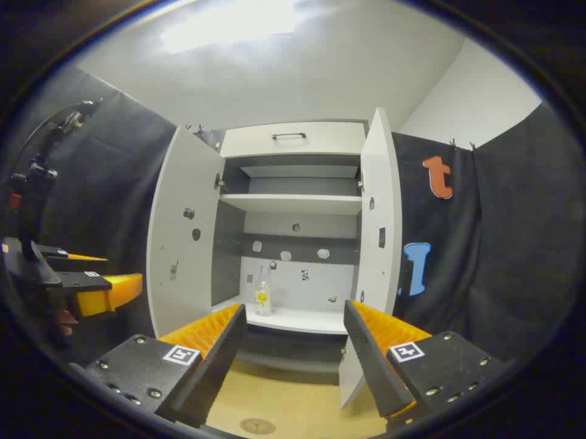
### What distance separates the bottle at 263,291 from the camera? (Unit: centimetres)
64.9 centimetres from the camera.

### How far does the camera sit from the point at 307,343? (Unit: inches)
It's about 28.3 inches away.

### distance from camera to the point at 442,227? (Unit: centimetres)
It's about 81.5 centimetres away.

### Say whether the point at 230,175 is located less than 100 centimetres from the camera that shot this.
Yep.

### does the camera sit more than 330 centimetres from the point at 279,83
Nope.

